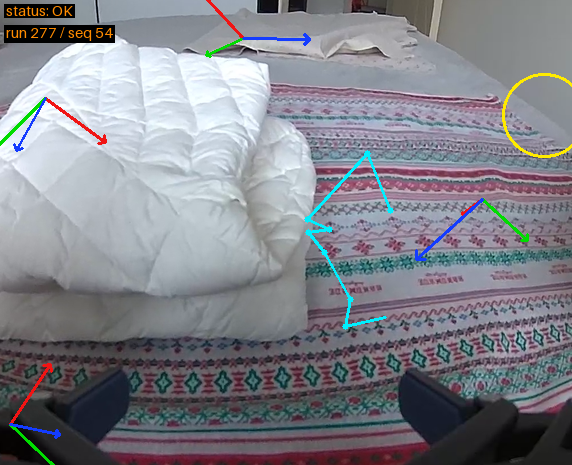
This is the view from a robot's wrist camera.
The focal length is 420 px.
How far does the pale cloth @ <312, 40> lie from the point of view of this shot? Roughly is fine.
0.87 metres

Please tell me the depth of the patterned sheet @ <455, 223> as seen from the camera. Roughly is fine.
0.39 metres

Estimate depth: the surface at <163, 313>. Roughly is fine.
0.24 metres

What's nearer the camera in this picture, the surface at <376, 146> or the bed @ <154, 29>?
the surface at <376, 146>

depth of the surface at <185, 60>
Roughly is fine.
0.34 metres

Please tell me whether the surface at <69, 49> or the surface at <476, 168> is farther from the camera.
the surface at <476, 168>

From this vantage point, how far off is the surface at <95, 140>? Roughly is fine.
0.25 metres

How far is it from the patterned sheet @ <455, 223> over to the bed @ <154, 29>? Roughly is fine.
1.12 metres

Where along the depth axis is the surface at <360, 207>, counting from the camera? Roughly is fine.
0.39 metres

